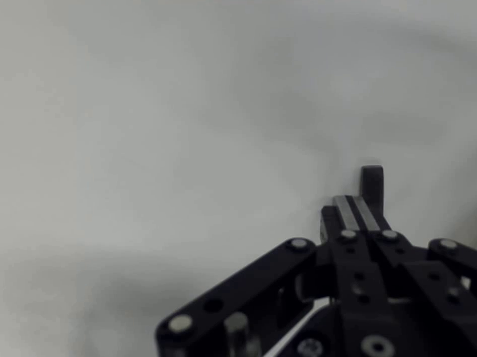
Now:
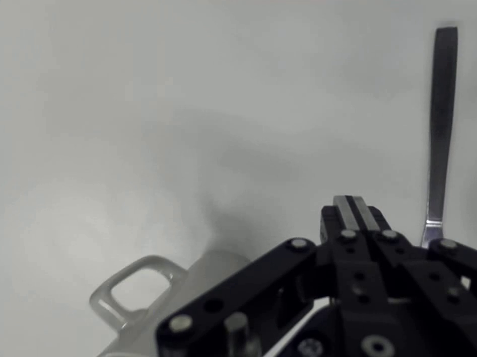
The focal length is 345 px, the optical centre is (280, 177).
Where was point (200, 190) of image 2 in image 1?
[77, 342]
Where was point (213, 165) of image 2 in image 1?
[96, 311]
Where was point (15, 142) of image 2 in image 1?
out of view
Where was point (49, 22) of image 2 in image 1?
out of view
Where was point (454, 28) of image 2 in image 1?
[378, 170]
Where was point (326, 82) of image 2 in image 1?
[242, 218]
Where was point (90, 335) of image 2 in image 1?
out of view
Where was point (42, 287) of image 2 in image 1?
out of view
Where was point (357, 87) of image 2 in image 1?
[279, 224]
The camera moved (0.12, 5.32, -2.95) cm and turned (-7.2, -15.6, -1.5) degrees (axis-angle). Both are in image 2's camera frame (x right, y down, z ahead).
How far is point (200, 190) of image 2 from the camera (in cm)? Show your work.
Match in image 1: (77, 342)
Lens distortion: small
With the camera's turn undone = (77, 342) rotated by (7.2, 15.6, 1.5) degrees = (191, 274)
Shift in y = 274 − 190 = 84 px
Pixels from centre = 274 − 177 = 97 px
Depth = (focal length × move down − pixels from centre × move ahead) ÷ shift = (345 × 5.32 − 97 × (-2.95)) ÷ 84 = (1835.4 − (-286.15)) ÷ 84 = 2121.55 ÷ 84 = 25.3 cm
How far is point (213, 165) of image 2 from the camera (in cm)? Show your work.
Match in image 1: (96, 311)
Lens distortion: small
With the camera's turn undone = (96, 311) rotated by (7.2, 15.6, 1.5) degrees = (206, 250)
Shift in y = 250 − 165 = 85 px
Pixels from centre = 250 − 177 = 73 px
Depth = (focal length × move down − pixels from centre × move ahead) ÷ shift = (345 × 5.32 − 73 × (-2.95)) ÷ 85 = (1835.4 − (-215.35)) ÷ 85 = 2050.75 ÷ 85 = 24.1 cm
